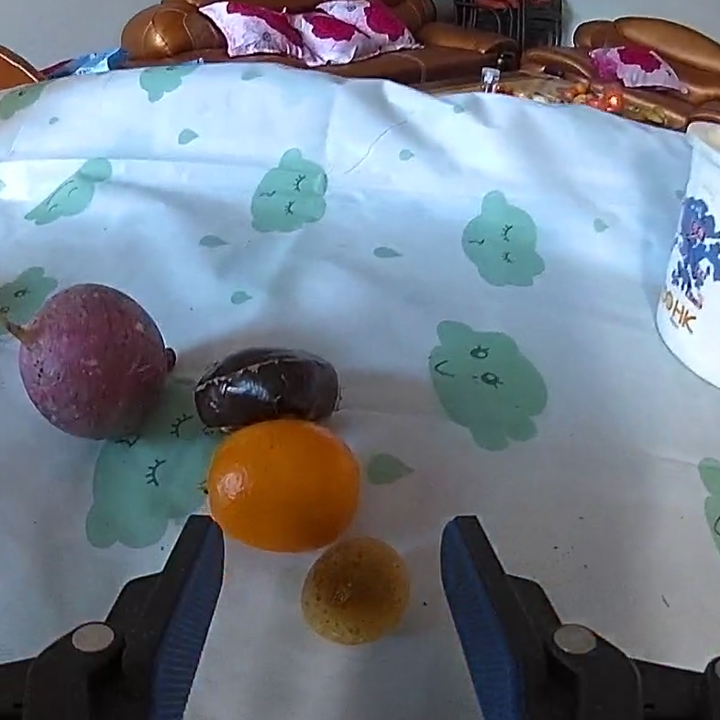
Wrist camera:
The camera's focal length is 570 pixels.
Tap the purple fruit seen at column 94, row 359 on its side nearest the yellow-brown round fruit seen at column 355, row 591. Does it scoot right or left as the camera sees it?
left
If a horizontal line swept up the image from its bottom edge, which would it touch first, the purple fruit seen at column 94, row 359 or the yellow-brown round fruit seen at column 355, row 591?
the yellow-brown round fruit
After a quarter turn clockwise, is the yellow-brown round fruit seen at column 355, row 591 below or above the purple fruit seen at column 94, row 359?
below
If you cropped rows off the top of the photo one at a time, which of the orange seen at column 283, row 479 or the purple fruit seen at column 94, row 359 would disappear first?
the purple fruit
